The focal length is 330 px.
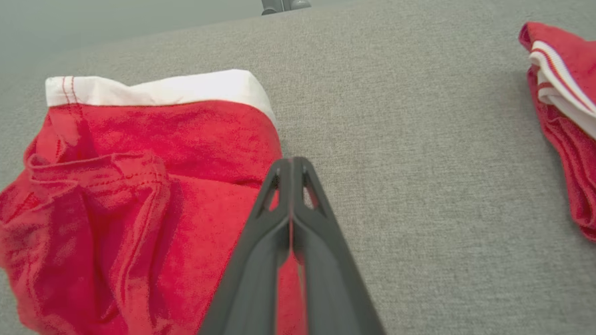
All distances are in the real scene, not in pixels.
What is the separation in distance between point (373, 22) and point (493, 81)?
0.381 feet

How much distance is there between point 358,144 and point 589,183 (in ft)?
0.38

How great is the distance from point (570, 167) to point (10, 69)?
53.8 centimetres

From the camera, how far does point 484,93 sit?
0.23 meters

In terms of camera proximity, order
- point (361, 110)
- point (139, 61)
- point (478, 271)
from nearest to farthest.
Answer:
point (478, 271), point (361, 110), point (139, 61)

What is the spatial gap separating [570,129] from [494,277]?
0.302 ft

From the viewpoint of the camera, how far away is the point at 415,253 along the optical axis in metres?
0.17

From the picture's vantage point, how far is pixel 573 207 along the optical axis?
0.545ft

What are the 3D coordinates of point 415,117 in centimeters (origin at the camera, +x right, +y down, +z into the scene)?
(7.7, -3.3, 22.0)

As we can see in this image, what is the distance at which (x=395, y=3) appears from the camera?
1.003 ft

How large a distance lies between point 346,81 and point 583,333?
191mm

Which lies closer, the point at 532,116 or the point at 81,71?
the point at 532,116

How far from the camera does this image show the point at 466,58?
24.7cm

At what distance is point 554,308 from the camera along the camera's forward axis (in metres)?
0.15

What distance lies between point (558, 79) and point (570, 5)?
0.16 metres

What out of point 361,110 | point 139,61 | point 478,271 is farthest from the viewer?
point 139,61

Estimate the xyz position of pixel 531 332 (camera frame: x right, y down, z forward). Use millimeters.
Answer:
(100, 71, 147)

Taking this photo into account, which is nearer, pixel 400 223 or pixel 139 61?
pixel 400 223

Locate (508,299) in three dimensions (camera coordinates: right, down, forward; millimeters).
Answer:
(95, 59, 155)

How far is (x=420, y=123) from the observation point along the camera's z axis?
8.54 inches

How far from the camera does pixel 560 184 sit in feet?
0.59

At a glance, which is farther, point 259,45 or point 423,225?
point 259,45

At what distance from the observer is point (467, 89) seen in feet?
0.75
